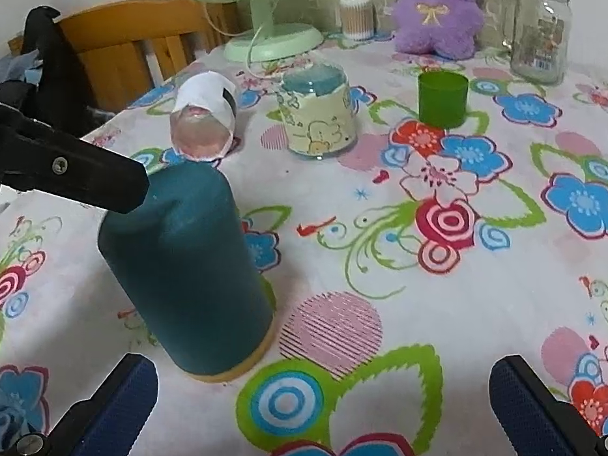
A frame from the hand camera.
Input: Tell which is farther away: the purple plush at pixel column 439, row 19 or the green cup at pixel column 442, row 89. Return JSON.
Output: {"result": "purple plush"}
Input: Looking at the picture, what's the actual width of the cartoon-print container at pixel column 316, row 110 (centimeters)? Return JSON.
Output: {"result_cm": 6.0}
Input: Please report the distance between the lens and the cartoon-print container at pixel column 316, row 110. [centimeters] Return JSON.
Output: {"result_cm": 31.6}
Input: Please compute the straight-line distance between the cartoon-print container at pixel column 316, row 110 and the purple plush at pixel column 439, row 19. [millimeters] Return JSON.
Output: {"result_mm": 317}
